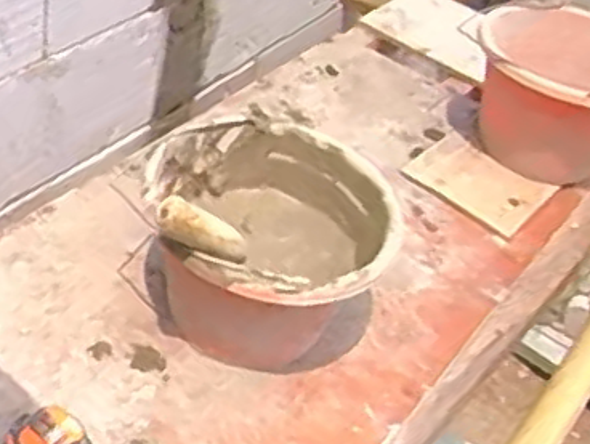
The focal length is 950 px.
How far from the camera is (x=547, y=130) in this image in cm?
129.6

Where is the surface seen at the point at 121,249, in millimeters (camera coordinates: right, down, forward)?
(-192, 30, 1036)

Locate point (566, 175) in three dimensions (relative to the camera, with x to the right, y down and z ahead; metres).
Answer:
(0.379, -0.066, 1.351)

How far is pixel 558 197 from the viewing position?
1394mm

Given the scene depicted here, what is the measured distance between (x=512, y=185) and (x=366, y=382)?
1.497ft

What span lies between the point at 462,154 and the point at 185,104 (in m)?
0.452

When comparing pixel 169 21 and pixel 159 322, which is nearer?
pixel 159 322

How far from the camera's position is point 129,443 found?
86.7cm

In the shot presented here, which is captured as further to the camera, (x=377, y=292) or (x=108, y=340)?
(x=377, y=292)

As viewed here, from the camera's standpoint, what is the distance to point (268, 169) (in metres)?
1.025

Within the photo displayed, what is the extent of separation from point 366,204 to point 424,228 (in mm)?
245

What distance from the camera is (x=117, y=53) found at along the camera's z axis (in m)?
1.318

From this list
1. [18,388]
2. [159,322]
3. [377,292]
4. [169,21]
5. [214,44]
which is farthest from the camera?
[214,44]

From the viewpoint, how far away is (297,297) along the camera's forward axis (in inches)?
32.70

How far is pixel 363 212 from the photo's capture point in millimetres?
994

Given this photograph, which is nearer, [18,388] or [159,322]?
[18,388]

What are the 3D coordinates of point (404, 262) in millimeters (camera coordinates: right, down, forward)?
(130, 47, 1145)

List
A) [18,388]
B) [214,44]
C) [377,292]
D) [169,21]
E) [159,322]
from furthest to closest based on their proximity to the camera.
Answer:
[214,44], [169,21], [377,292], [159,322], [18,388]

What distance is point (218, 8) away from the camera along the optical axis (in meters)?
1.529

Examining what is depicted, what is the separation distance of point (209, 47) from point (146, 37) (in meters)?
0.201

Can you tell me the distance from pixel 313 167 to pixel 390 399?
0.829 feet

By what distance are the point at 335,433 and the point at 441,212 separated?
0.409 m

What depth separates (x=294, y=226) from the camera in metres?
1.023
